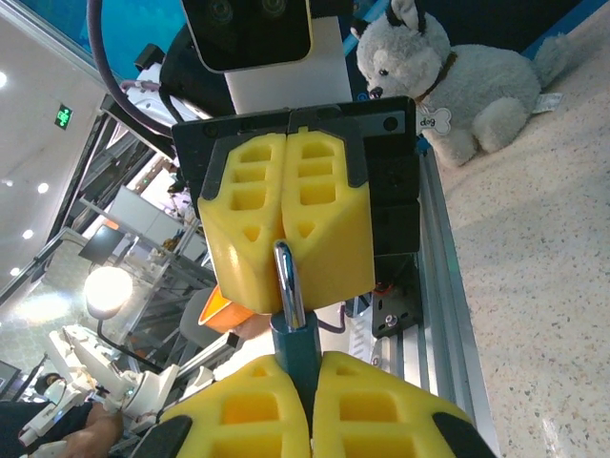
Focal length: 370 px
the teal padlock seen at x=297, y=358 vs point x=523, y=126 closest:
The teal padlock seen at x=297, y=358.
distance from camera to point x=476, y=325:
348 millimetres.
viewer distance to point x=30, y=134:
3877 millimetres.
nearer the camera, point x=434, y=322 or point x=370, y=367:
Point x=370, y=367.
